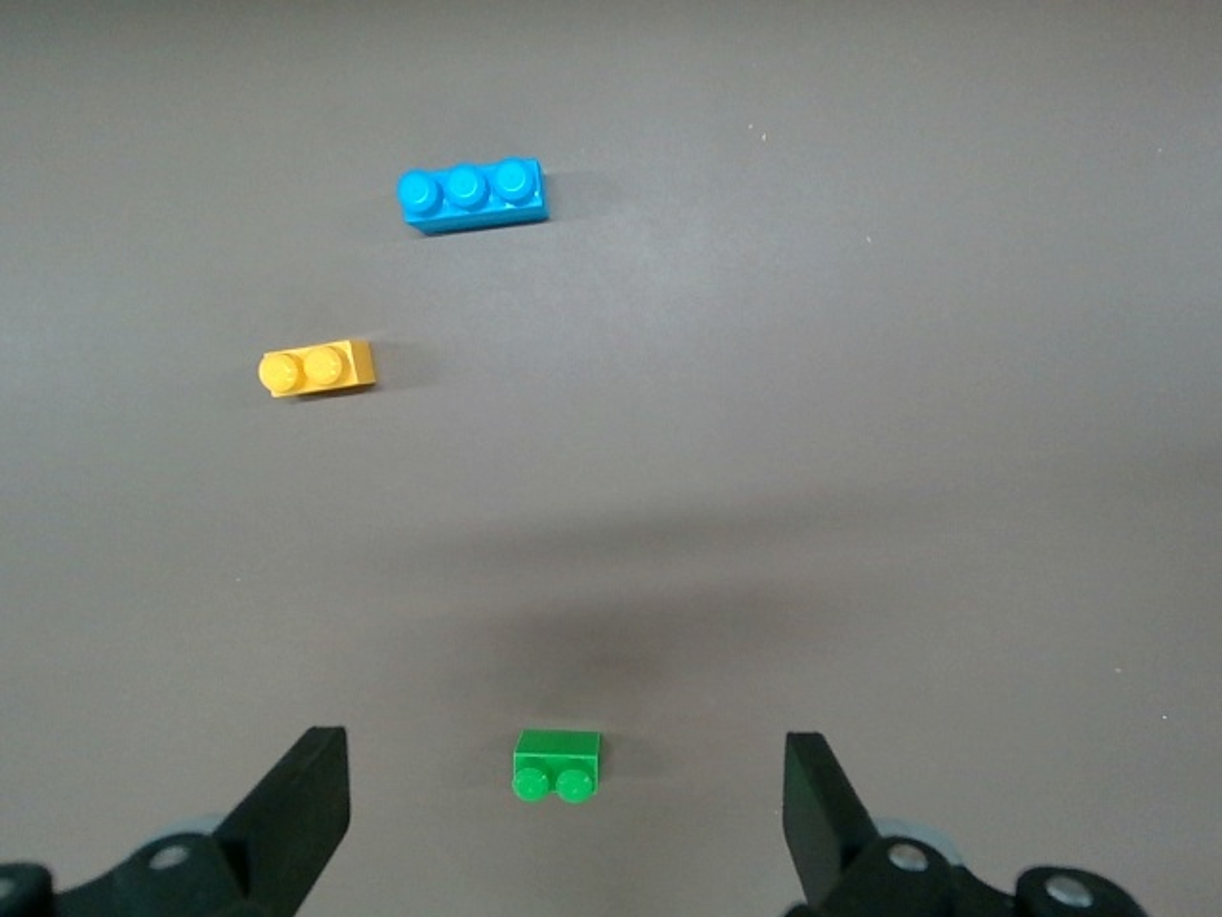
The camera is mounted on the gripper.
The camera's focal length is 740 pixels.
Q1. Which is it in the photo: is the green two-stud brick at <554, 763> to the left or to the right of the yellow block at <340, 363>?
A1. Right

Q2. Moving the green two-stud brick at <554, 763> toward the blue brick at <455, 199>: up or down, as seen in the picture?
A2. Up

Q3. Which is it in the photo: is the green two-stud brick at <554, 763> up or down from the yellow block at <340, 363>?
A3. Down

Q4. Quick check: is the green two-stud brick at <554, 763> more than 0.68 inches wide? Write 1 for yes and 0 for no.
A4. 1

